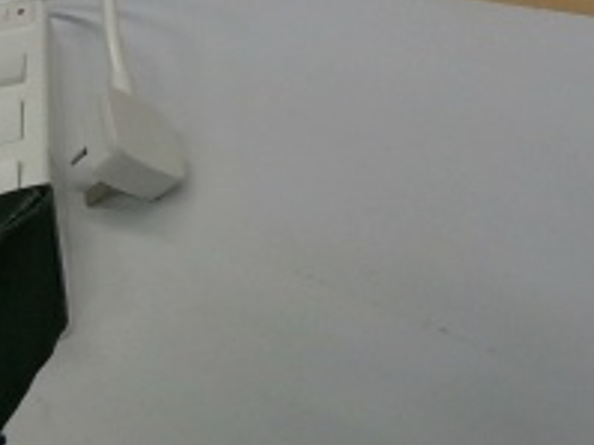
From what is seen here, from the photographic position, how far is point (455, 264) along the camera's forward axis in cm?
22.0

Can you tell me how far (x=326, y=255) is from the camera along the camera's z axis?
0.226 meters

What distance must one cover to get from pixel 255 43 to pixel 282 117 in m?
0.073

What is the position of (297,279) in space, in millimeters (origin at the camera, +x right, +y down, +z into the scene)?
(0, 18, 218)

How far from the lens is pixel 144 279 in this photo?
22.0cm

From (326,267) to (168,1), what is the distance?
0.235 metres

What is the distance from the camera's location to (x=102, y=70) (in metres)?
0.326

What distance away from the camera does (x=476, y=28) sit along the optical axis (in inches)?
13.36

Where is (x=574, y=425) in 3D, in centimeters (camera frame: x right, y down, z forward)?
(7.4, 5.4, 17.7)

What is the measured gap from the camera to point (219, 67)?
1.055ft

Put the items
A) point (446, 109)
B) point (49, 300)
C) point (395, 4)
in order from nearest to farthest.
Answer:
point (49, 300), point (446, 109), point (395, 4)

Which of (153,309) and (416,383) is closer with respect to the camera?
(416,383)

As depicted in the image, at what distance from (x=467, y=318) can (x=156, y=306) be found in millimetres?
98

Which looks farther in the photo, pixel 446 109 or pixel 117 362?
pixel 446 109

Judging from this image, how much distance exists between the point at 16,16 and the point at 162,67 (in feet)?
0.255

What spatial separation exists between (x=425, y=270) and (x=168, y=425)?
0.311 ft

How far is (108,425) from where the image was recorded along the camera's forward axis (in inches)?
7.17

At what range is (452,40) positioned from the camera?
1.087 feet

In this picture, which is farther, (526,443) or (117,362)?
(117,362)

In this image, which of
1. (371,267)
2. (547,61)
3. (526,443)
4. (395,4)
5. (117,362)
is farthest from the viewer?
(395,4)

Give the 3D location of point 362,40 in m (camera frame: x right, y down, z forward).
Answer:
(0.035, -0.096, 0.335)

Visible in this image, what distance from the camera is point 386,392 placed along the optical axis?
18.6 cm

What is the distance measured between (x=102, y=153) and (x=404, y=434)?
13.5cm
